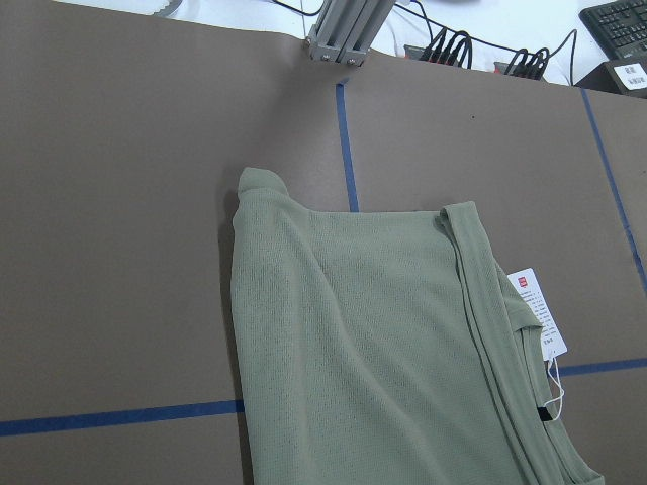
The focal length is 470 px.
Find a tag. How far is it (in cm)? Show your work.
Location: (524, 282)
Endpoints: (519, 271), (556, 356)
Apparent span = √((556 - 519)² + (356 - 271)²) = 93 px
Physical span ≈ 10.0 cm
Distance from the camera = focal length · physical span / apparent span = 470 · 10.0 / 93 = 50.5 cm
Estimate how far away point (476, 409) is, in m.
0.46
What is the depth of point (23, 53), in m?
0.44
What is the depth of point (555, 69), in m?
0.87
